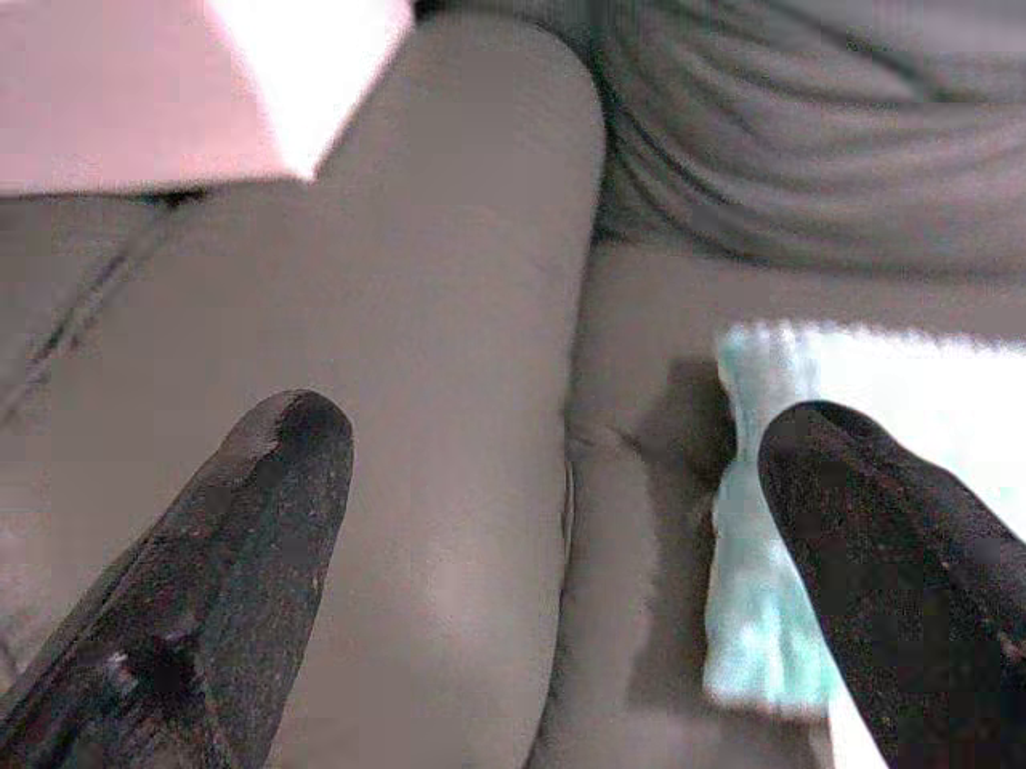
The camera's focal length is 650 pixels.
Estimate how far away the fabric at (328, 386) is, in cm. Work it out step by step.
Physical size ≈ 25.6 cm
Endpoints: (62, 362), (560, 408)
Size in the image = √((560 − 62)² + (408 − 362)²) = 500 px
Distance = focal length × physical size / size in the image = 650 × 25.6 / 500 = 33.3 cm
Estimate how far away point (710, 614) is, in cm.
29.8
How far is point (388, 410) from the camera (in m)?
0.29
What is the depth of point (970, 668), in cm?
6.1
